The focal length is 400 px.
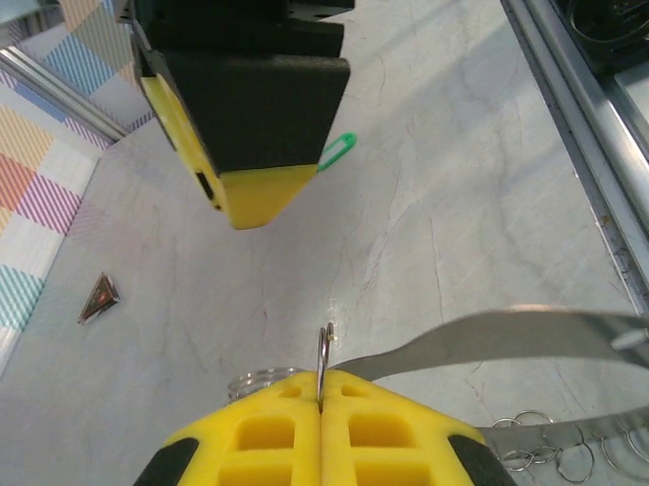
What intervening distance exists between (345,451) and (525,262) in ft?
0.671

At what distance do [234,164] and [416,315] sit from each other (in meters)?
0.170

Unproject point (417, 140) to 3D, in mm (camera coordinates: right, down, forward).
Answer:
(80, -85, 323)

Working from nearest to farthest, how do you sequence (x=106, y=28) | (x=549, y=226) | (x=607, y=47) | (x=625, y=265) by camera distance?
1. (x=625, y=265)
2. (x=549, y=226)
3. (x=607, y=47)
4. (x=106, y=28)

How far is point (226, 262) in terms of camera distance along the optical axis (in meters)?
0.386

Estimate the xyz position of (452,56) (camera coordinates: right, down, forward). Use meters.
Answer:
(0.118, -0.166, 0.348)

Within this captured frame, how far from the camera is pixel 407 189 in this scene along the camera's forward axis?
0.304 meters

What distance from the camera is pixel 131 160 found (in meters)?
0.672

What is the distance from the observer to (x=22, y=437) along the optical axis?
43.9 cm

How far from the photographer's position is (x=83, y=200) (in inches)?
27.81

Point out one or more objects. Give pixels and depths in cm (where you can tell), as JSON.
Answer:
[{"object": "green key", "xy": [339, 153], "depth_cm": 36.9}, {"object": "table", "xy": [457, 182], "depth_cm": 28.1}, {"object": "keyring", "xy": [323, 356]}]

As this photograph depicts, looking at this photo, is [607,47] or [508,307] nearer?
[508,307]

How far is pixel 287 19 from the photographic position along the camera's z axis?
0.117 metres

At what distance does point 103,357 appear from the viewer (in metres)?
0.426

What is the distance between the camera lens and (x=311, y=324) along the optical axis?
292 mm

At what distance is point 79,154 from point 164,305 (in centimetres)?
52.0

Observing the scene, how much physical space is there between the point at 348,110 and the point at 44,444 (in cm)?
46.6

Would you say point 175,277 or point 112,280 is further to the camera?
point 112,280
